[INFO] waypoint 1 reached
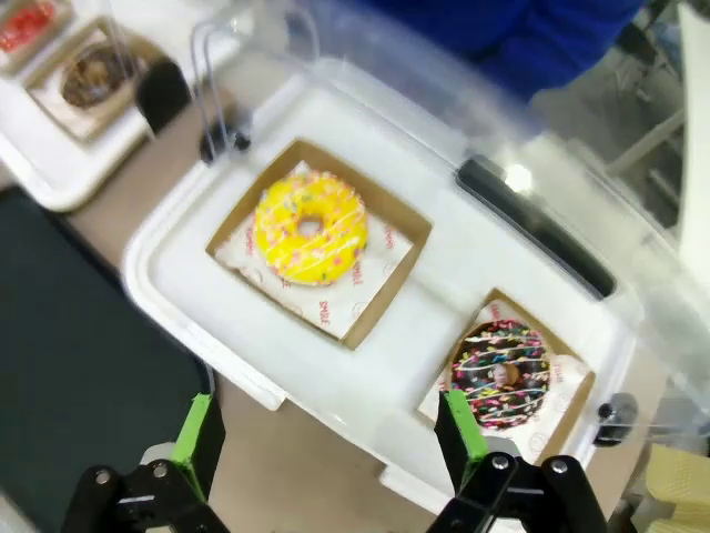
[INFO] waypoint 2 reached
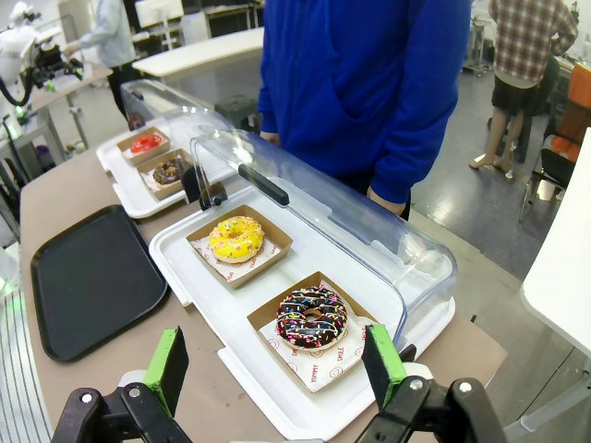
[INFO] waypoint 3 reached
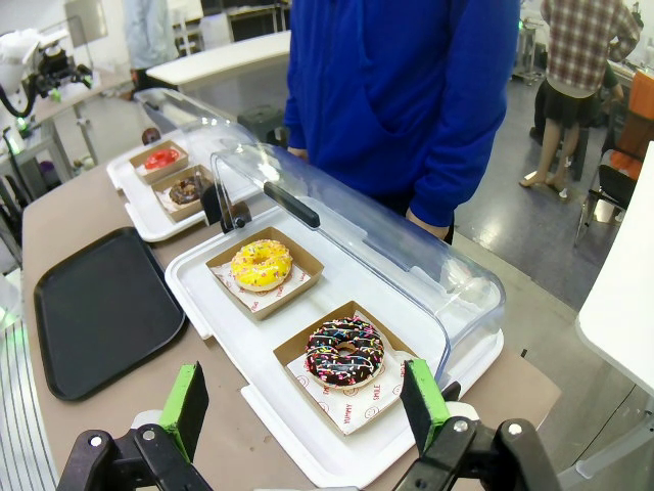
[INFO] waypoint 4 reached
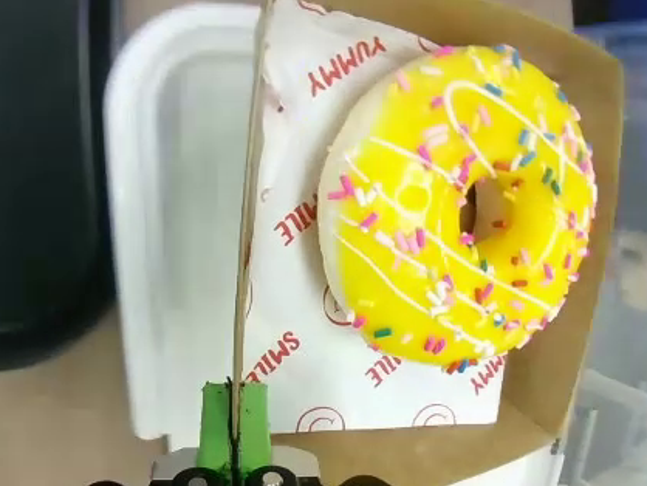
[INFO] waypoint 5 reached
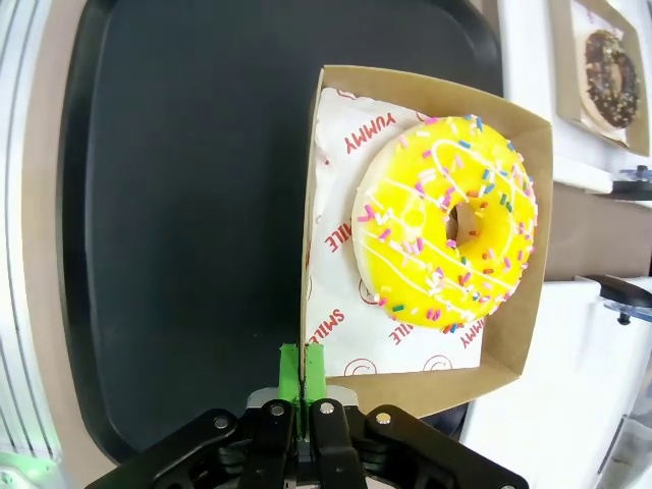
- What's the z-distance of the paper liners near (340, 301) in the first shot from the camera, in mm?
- 336 millimeters
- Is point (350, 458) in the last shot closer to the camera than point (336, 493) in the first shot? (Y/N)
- Y
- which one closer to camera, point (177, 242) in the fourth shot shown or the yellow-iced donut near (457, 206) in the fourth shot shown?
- the yellow-iced donut near (457, 206) in the fourth shot shown
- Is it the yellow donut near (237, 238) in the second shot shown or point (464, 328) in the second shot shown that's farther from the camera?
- the yellow donut near (237, 238) in the second shot shown
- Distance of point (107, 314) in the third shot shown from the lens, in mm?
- 535 millimeters
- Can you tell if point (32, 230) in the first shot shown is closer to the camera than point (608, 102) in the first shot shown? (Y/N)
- Y
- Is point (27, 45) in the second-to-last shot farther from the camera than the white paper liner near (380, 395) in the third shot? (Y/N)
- N
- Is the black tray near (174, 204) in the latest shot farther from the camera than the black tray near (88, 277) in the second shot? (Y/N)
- N
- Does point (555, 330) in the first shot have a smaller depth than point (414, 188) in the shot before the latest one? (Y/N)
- N
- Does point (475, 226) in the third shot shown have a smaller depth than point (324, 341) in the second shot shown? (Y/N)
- N
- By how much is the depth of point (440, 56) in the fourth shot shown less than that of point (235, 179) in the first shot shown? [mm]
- 217 millimeters
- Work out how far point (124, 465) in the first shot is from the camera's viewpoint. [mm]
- 278 millimeters
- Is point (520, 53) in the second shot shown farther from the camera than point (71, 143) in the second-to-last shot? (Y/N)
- Y
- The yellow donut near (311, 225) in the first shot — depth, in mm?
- 332 millimeters
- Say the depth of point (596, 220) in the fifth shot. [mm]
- 279 millimeters
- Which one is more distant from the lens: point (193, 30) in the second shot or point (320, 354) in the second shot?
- point (193, 30) in the second shot
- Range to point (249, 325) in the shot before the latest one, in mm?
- 152 millimeters
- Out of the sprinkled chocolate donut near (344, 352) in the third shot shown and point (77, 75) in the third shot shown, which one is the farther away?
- point (77, 75) in the third shot shown
